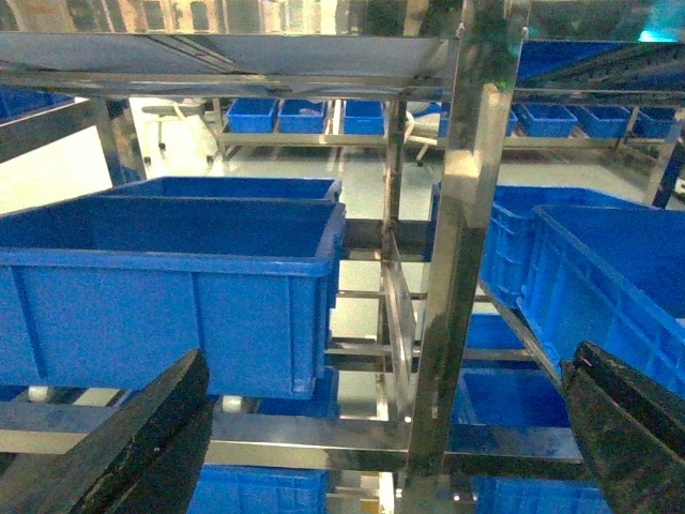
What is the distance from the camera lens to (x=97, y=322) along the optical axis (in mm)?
468

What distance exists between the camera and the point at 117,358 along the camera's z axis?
0.485 m

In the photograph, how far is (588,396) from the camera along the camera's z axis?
9.1 centimetres

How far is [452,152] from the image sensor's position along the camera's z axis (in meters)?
0.288

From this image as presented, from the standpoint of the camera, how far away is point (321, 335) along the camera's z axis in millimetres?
490

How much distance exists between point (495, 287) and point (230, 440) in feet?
1.773

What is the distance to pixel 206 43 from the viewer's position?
0.329m

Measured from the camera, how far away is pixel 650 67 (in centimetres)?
41.8

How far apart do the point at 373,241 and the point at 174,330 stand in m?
0.722

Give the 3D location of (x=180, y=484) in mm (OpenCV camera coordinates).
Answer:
(-36, 46, 90)

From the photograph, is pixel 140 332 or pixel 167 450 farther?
pixel 140 332

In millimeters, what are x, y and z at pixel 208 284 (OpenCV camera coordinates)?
(-146, 18, 442)

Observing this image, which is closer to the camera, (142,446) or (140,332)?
(142,446)

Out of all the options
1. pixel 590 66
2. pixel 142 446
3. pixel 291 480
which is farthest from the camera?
pixel 291 480

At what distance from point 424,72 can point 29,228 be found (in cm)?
60.6

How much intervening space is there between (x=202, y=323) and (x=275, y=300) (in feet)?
0.285

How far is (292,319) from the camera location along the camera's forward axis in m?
0.455

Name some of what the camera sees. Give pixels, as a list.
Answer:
- shiny upright post (455, 290)
